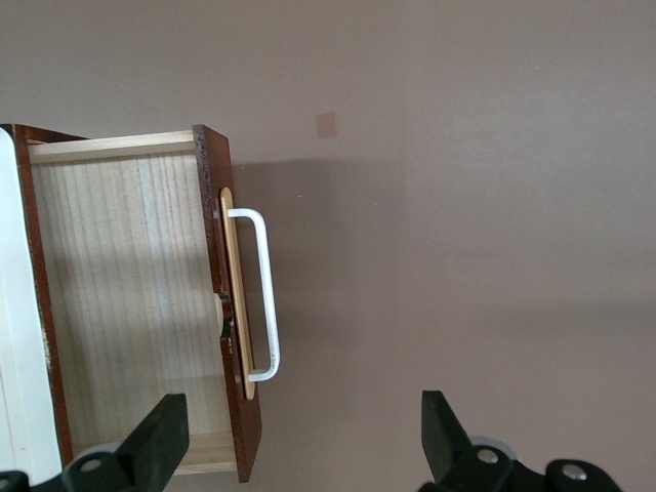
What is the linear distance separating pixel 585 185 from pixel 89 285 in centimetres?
57.9

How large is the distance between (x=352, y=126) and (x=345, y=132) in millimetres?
11

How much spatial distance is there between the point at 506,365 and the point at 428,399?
455 mm

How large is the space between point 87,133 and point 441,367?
558 mm

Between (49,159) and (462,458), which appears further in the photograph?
(49,159)

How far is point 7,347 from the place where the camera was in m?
0.302

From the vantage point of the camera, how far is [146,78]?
1.618ft

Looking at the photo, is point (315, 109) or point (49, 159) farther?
point (315, 109)

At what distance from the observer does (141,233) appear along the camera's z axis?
15.51 inches

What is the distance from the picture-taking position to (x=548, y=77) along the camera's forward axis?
0.469 m

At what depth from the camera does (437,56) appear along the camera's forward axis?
1.546 ft

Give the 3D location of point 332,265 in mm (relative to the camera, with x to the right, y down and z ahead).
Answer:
(2, 19, 523)

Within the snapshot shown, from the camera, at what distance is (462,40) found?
467 mm

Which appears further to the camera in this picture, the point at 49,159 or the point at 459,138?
the point at 459,138

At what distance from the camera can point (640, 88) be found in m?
0.466

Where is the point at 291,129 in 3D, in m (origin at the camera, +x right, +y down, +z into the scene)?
(-0.049, -0.152, 0.495)

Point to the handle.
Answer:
(267, 295)

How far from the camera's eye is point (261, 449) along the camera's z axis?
0.576 meters
